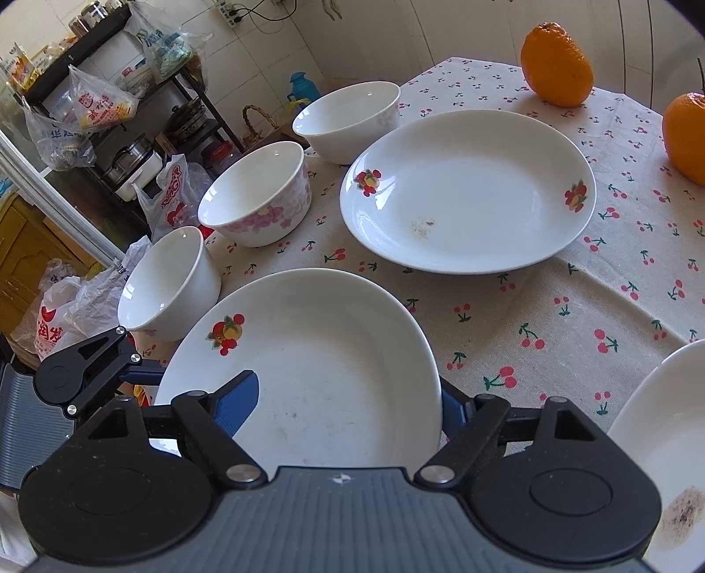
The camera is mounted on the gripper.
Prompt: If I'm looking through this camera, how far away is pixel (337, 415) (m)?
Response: Roughly 0.147 m.

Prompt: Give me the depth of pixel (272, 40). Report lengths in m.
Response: Roughly 1.304 m.

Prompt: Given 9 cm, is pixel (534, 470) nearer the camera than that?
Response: Yes.

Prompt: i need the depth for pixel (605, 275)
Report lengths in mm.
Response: Roughly 153 mm.

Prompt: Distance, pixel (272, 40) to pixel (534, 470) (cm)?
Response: Roughly 194.2 cm.

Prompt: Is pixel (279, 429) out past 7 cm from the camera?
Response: Yes.

